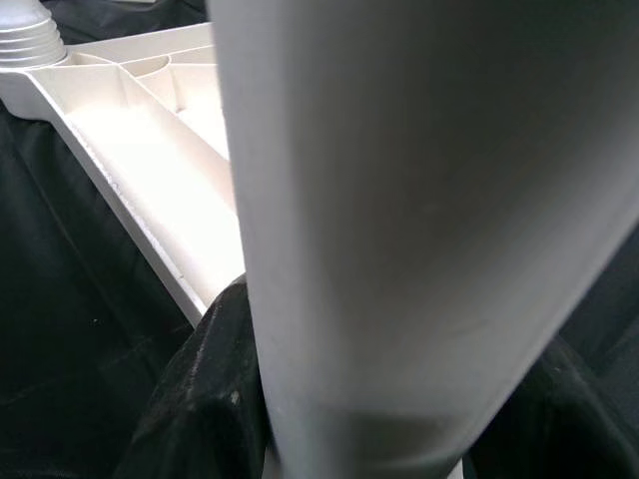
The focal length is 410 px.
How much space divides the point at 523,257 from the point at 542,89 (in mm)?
21

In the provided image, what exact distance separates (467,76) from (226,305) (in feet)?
0.17

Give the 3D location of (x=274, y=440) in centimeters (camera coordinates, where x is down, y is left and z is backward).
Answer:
(3.3, 0.7, -6.6)

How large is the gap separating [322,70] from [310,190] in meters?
0.01

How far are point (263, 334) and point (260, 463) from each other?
0.02m

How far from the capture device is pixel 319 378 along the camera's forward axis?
5.4 centimetres

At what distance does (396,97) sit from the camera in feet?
0.14

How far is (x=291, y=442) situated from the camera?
6.2 cm

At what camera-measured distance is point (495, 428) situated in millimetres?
61

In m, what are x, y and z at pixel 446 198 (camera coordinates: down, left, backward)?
(-0.004, -0.015, -0.046)

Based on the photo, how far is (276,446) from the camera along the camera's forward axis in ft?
0.22

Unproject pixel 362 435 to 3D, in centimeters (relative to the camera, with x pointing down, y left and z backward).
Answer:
(2.8, -0.6, -5.6)

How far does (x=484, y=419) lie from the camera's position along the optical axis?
0.06 m

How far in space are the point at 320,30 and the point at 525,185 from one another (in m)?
0.03

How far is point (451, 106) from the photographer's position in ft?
0.14

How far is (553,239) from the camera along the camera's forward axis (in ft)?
0.16

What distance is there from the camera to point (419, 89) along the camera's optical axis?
1.63 inches

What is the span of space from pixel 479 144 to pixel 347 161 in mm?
14
